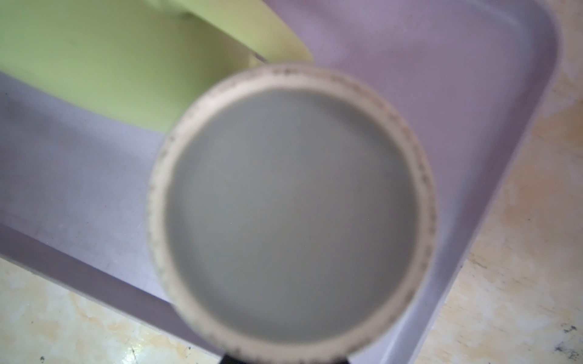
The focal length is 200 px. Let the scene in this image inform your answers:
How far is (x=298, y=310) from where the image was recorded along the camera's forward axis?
64mm

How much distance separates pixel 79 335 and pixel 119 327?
32mm

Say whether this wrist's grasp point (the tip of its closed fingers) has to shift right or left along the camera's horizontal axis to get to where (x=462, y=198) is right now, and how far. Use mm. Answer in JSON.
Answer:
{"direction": "right", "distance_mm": 120}

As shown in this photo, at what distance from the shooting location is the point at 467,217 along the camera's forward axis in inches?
5.21

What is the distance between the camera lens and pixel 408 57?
0.130 m

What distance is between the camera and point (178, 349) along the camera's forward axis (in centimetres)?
15.4

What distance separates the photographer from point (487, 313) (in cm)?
14.7

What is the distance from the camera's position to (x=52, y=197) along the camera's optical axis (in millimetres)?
142

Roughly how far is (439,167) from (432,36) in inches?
3.06

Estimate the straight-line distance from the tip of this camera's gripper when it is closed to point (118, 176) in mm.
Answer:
132

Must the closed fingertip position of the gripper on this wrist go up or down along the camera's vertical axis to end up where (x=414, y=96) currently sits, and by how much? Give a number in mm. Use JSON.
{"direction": "up", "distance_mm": 98}

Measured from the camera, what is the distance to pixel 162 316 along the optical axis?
0.469 ft

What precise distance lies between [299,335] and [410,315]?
0.126 meters

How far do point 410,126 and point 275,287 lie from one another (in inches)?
4.95

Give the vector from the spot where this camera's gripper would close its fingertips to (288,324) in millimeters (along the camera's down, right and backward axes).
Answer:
(-7, 1, 31)

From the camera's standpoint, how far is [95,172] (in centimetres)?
14.0

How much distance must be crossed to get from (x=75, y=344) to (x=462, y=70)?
0.329 meters

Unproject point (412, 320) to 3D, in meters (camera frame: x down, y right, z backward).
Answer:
(0.096, 0.091, -0.143)

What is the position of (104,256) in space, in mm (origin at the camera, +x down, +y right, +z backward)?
(54, -128, -145)

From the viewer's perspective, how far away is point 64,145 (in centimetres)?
13.8

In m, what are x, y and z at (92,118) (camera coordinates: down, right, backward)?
(-0.035, -0.128, -0.137)
